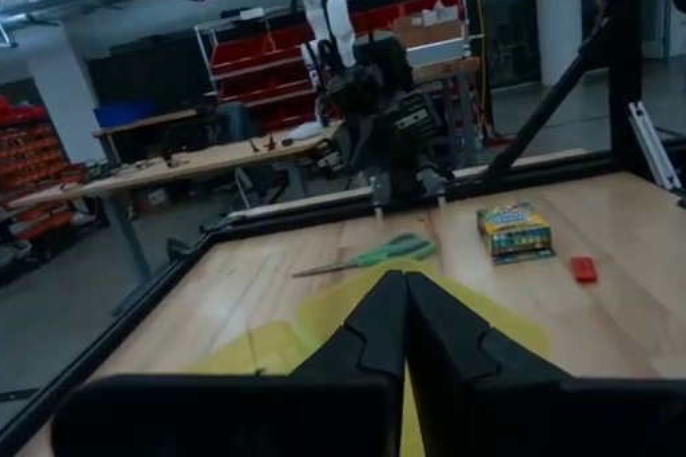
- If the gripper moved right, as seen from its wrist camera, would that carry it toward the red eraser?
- Yes.
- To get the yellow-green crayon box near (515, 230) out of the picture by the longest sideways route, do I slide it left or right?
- Left.
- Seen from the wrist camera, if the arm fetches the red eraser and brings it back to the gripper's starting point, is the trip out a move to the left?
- No.
